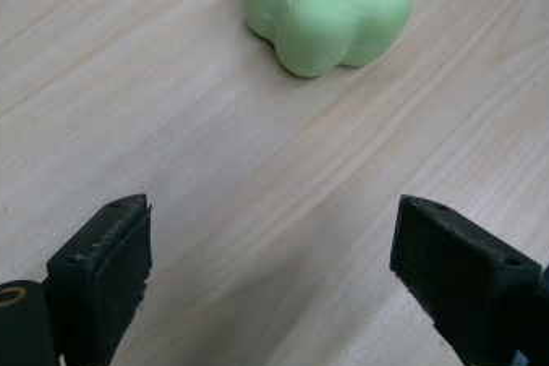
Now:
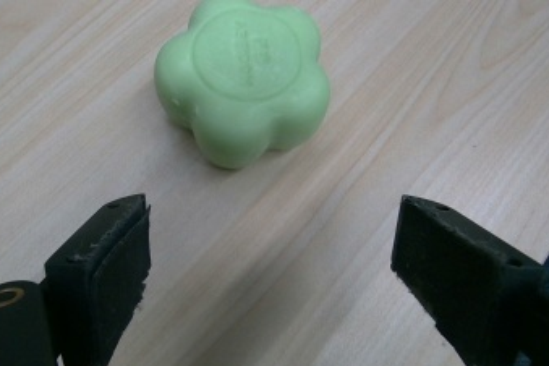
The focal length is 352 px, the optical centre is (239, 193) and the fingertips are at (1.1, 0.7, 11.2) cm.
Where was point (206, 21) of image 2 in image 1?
out of view
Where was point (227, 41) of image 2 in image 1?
out of view
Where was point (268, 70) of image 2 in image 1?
out of view
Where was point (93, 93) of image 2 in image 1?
[173, 0]
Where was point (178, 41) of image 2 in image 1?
out of view
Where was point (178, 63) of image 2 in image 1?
out of view
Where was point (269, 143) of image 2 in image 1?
[348, 48]
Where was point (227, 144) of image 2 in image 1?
[314, 37]
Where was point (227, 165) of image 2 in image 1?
[302, 73]
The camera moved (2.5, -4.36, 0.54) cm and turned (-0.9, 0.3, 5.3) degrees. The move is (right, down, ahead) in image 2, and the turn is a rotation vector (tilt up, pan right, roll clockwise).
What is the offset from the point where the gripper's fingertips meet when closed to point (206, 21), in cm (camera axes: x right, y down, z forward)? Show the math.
Same point in image 1: out of view, so can't triangulate
Depth ≈ 12.5 cm
Right of the camera = (x − centre x) × depth ÷ focal length = (206 − 239) × 12.5 ÷ 352 = -1.2 cm
Down from the camera = (y − centre y) × depth ÷ focal length = (21 − 193) × 12.5 ÷ 352 = -6.1 cm
From the fingertips = (right, down, depth) − fingertips = (-1.2, -6.1, 12.5) − (1.1, 0.7, 11.2) = (-2.3, -6.8, 1.3) cm
Would closing now pinch that exact spot? no
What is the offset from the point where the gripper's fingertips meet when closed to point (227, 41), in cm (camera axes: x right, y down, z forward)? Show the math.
Same point in image 1: out of view, so can't triangulate
Depth ≈ 12.2 cm
Right of the camera = (x − centre x) × depth ÷ focal length = (227 − 239) × 12.2 ÷ 352 = -0.4 cm
Down from the camera = (y − centre y) × depth ÷ focal length = (41 − 193) × 12.2 ÷ 352 = -5.3 cm
From the fingertips = (right, down, depth) − fingertips = (-0.4, -5.3, 12.2) − (1.1, 0.7, 11.2) = (-1.5, -6.0, 1.0) cm
Would closing now pinch that exact spot? no
